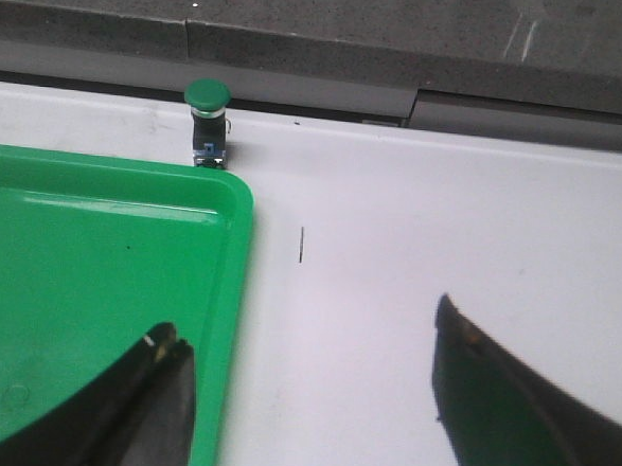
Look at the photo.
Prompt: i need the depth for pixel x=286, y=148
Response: 0.513m.

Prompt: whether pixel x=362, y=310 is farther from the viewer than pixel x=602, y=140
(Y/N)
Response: N.

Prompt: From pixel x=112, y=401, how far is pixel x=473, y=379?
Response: 0.060m.

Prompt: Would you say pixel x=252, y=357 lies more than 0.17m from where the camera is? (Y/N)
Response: Y.

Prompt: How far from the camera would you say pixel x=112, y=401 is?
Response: 0.081m.

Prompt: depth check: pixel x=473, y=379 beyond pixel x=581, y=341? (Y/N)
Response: N.

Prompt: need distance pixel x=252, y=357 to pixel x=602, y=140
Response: 0.442m.

